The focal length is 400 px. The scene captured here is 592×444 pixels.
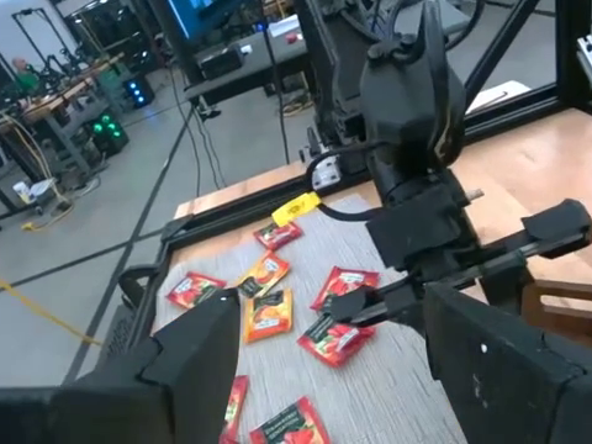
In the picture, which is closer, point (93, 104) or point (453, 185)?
point (453, 185)

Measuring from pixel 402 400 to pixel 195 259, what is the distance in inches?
16.71

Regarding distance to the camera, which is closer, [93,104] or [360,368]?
[360,368]

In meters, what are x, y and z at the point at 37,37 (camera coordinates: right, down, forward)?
(-2.945, -2.099, 4.477)

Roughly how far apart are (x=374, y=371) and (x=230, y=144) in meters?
3.31

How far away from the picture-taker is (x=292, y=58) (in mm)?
1039

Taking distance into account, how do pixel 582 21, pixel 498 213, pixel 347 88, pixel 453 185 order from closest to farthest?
pixel 453 185 < pixel 347 88 < pixel 498 213 < pixel 582 21

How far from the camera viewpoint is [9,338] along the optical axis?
2.32 m

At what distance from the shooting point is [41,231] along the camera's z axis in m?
3.53

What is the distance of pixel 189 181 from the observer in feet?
10.52

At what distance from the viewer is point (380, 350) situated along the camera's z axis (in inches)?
16.20

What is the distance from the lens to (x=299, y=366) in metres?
0.43

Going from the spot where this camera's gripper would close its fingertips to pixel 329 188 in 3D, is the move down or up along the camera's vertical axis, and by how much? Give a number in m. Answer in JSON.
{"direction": "up", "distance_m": 0.078}

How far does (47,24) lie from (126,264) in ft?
12.29

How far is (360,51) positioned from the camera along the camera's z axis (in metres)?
0.36

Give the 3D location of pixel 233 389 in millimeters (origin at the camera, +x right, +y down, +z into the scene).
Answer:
(-68, 183, 432)

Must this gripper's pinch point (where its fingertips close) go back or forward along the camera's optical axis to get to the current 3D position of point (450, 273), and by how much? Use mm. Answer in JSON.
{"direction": "forward", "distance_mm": 145}

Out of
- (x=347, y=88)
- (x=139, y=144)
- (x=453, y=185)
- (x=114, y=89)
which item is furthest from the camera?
(x=114, y=89)

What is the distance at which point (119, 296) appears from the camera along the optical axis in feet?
7.39

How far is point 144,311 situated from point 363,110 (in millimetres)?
467

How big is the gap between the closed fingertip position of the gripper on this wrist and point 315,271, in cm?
44.1

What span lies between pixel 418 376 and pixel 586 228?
21.3 cm

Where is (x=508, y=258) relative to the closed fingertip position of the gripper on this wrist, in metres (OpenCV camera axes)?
(0.123, 0.002, 0.138)

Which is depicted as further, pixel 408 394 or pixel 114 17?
pixel 114 17

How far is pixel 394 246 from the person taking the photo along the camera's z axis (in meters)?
0.26

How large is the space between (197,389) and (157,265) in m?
0.63

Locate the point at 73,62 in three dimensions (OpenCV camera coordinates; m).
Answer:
(-2.663, -1.908, 4.712)
